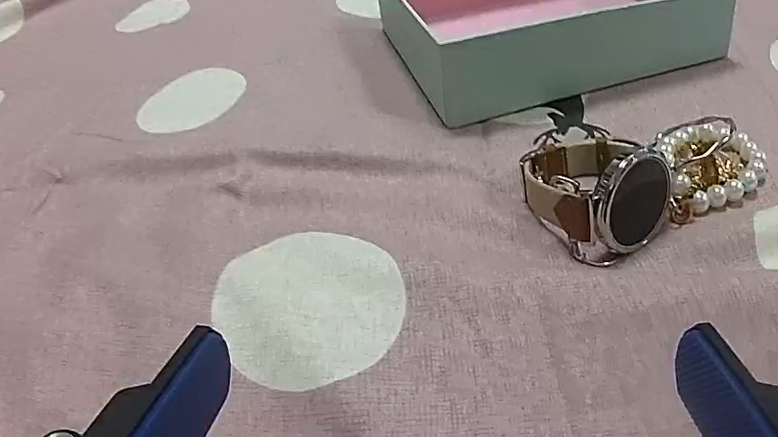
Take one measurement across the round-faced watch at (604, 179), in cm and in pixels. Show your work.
Actual size: about 4.6 cm
Edges: (551, 229), (641, 145)
Size in pixels = sqrt((641 - 551)^2 + (229 - 145)^2) = 123 px
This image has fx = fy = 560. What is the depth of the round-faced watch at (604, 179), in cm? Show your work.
Depth = focal length * actual size / size in pixels = 560 * 4.6 / 123 = 20.9 cm
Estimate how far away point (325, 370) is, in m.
0.159
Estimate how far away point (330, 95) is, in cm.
30.3
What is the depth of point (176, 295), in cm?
18.2
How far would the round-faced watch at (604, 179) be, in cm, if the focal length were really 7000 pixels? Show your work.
Depth = focal length * actual size / size in pixels = 7000 * 4.6 / 123 = 261.8 cm
